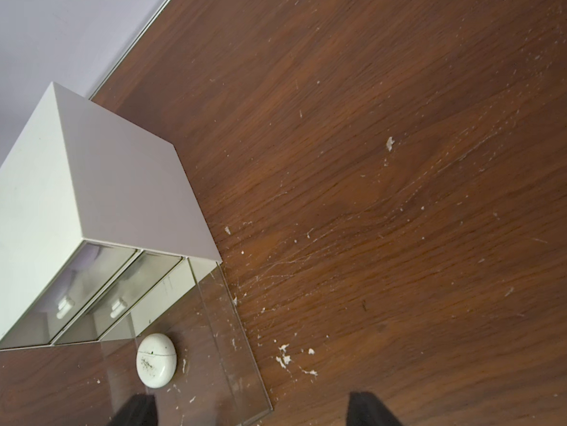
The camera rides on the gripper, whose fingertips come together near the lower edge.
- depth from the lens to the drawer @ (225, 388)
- 30.2cm.
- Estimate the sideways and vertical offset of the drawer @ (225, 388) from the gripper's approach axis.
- 1.4cm left, 17.2cm down.
